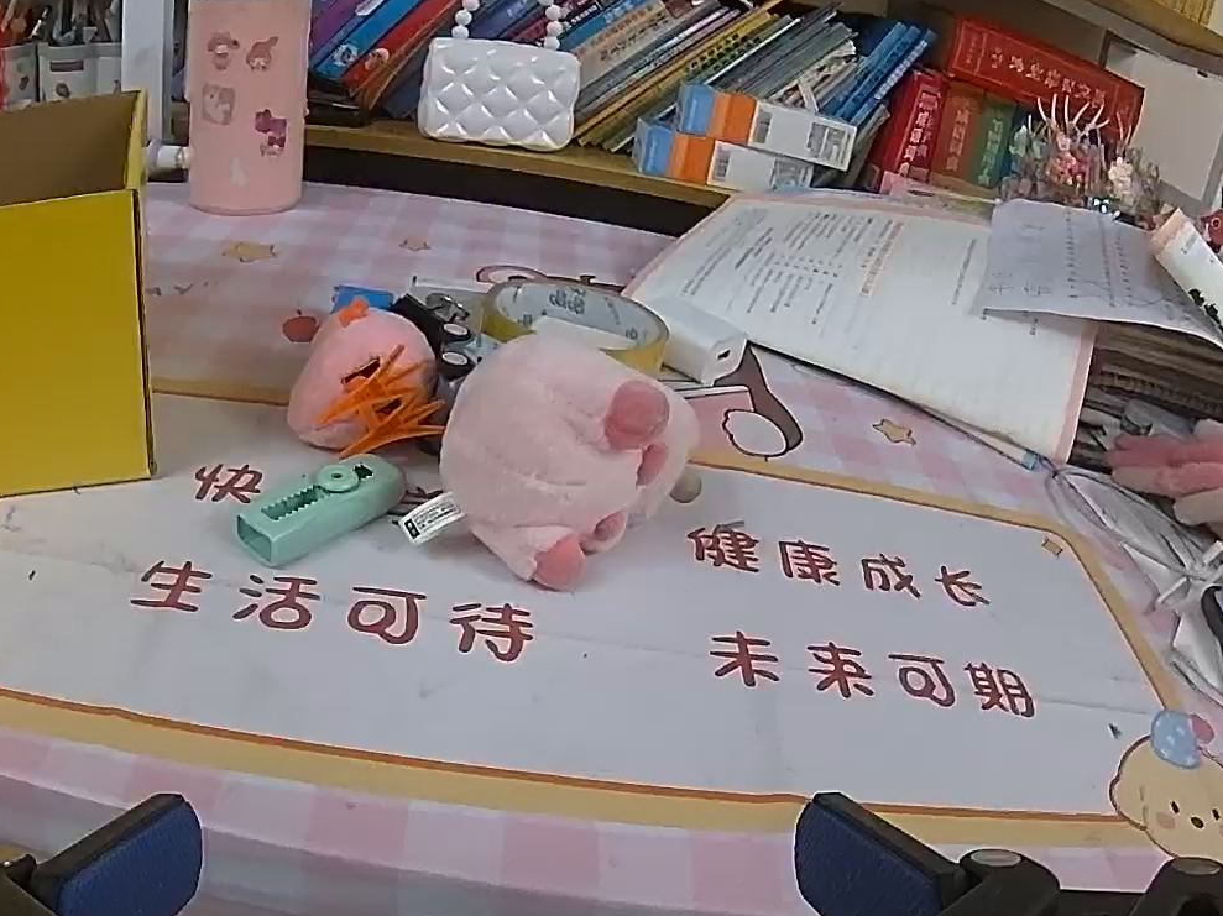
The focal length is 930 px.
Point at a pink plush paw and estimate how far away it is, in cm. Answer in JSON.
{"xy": [565, 455], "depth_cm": 30.5}
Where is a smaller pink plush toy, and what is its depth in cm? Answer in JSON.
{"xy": [355, 393], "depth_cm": 35.9}
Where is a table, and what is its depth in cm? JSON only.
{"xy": [404, 851], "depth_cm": 24.2}
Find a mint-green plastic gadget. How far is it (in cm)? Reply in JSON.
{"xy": [320, 501], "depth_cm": 33.3}
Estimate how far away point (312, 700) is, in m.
0.279
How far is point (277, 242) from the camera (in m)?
0.581
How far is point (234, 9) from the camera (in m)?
0.524
